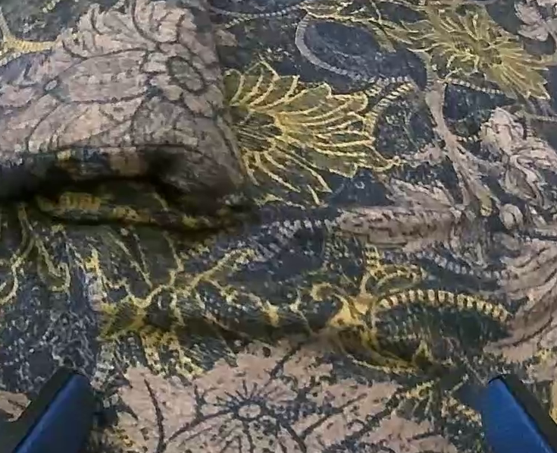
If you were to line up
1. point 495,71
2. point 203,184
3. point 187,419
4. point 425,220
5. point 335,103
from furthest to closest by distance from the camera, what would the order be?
point 495,71 → point 335,103 → point 425,220 → point 203,184 → point 187,419

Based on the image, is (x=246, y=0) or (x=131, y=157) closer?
(x=131, y=157)

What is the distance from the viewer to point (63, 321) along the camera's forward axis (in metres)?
0.11

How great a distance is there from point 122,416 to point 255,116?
4.68 inches

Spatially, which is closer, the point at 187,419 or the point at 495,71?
the point at 187,419

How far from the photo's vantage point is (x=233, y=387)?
0.11 m

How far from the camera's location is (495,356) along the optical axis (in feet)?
0.39

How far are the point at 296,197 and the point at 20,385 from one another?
101 millimetres

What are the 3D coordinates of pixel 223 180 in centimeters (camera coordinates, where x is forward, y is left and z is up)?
(12.9, 1.5, 1.3)

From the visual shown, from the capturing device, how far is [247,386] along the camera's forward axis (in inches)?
4.34

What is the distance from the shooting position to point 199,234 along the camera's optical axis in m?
0.14

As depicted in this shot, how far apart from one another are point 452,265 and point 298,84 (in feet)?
0.32

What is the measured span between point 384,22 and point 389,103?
0.195 feet

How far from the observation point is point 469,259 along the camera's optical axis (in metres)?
0.14

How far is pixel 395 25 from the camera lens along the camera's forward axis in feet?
0.70

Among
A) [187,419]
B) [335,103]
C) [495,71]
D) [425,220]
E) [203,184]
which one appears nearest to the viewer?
[187,419]

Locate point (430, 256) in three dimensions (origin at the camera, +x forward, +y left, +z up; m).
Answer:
(0.142, -0.048, -0.009)

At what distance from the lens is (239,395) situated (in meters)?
0.11

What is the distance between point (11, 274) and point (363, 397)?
0.10m

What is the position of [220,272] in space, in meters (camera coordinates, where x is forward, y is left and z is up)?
(0.127, 0.016, -0.013)

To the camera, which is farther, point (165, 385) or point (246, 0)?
point (246, 0)

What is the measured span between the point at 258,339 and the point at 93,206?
2.32 inches

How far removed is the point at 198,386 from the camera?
109 mm
